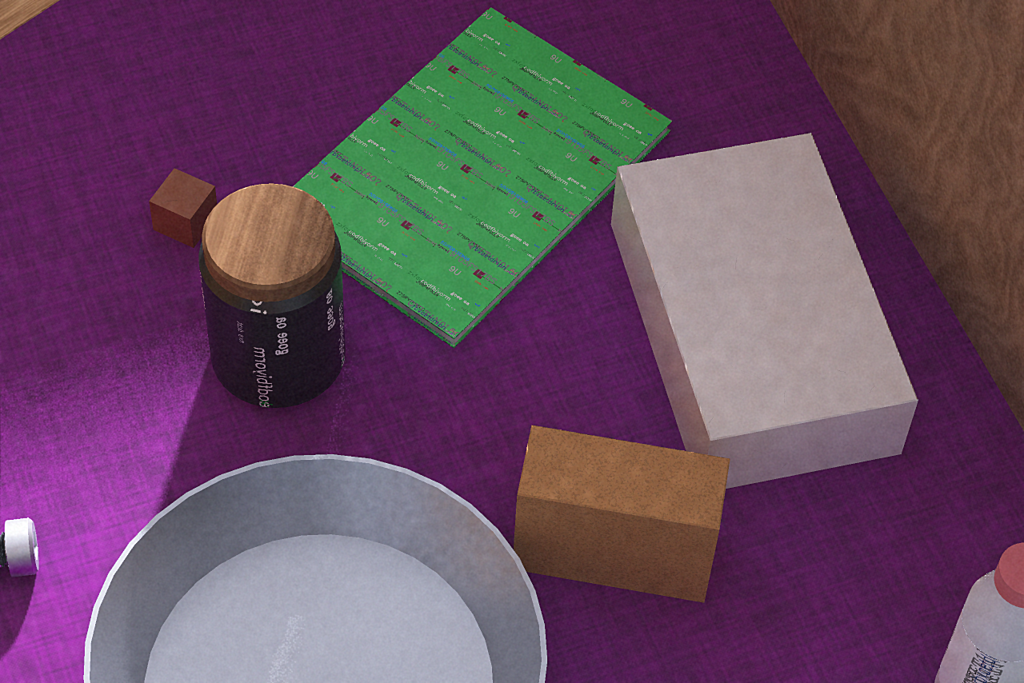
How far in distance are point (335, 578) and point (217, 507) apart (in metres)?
0.076

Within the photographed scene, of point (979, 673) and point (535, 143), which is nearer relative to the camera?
point (979, 673)

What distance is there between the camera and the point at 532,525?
4.254 ft

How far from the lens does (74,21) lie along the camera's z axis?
1.555 meters

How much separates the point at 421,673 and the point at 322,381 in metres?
0.187

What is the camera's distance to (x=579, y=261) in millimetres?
1461

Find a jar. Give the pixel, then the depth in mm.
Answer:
[273,295], 1302 mm

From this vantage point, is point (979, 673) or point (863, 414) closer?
point (979, 673)

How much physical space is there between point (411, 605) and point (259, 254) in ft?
0.681

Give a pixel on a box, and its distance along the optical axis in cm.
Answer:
[619, 513], 127.0 cm

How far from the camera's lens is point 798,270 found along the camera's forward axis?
1.390 m

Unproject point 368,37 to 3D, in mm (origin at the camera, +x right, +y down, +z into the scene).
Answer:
(-92, -195, 1555)

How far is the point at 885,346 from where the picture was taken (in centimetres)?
136.3

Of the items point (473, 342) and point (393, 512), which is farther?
point (473, 342)

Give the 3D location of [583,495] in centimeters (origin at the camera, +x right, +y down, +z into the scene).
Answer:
(3.8, 8.1, 127.4)

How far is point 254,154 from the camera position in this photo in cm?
149.9

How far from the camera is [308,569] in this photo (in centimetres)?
133.3

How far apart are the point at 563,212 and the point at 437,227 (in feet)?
0.254

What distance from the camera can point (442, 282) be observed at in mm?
1436
